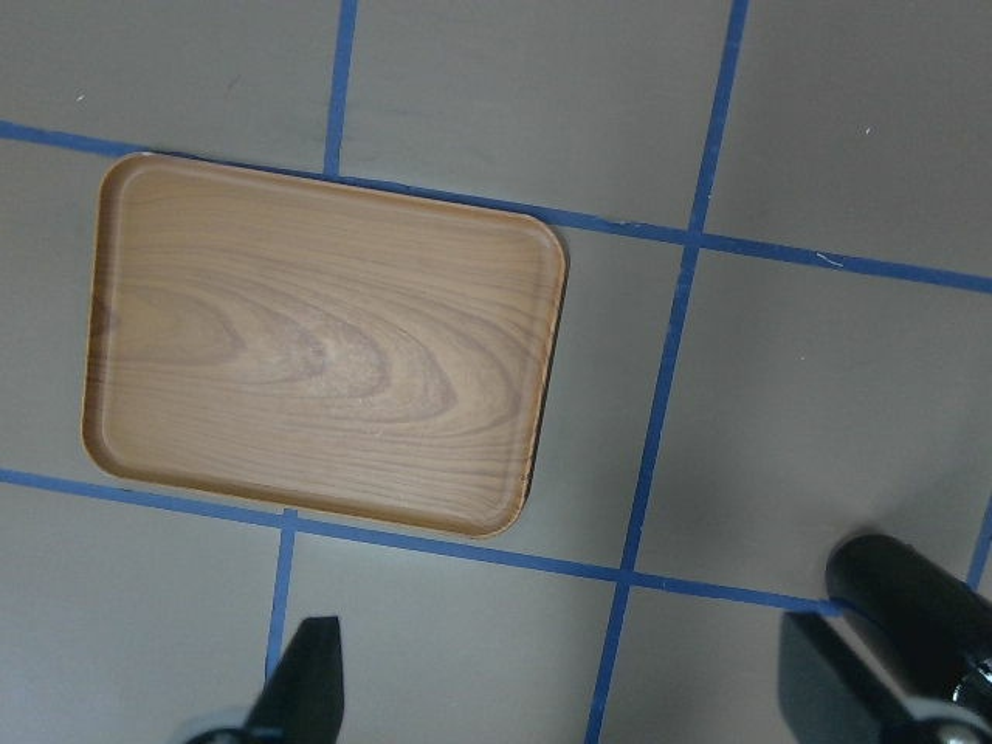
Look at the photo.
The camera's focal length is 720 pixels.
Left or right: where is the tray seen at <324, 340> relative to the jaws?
Left

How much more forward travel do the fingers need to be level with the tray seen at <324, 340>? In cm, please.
33.9 centimetres

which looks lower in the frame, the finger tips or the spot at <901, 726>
The spot at <901, 726>

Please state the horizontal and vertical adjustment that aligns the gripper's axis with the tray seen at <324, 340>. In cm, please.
Left by 13.5 centimetres and up by 4.3 centimetres

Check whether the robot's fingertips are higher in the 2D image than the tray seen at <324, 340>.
No

